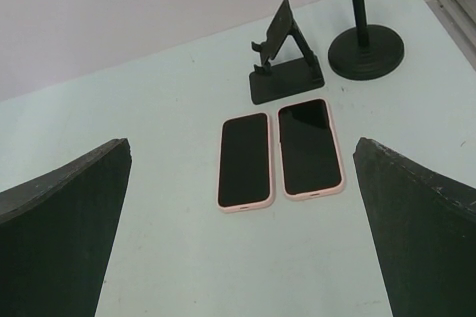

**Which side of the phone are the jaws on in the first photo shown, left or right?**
left

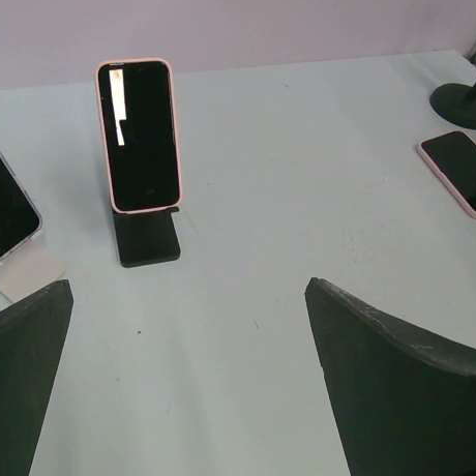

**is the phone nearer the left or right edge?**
left

